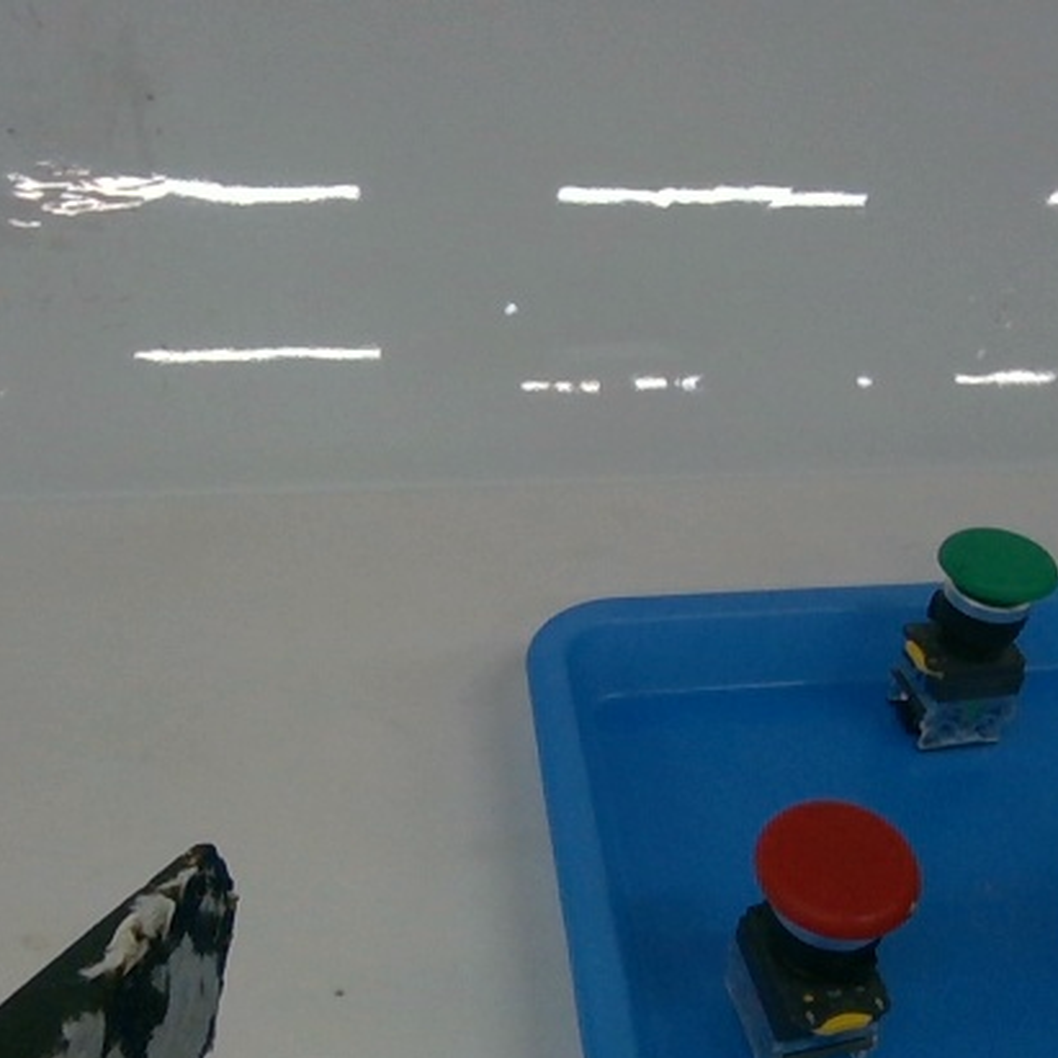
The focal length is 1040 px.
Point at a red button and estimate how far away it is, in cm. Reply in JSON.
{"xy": [837, 879], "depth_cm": 23.7}
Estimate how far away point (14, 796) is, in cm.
34.7
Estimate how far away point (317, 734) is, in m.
0.374
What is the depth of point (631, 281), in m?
0.500
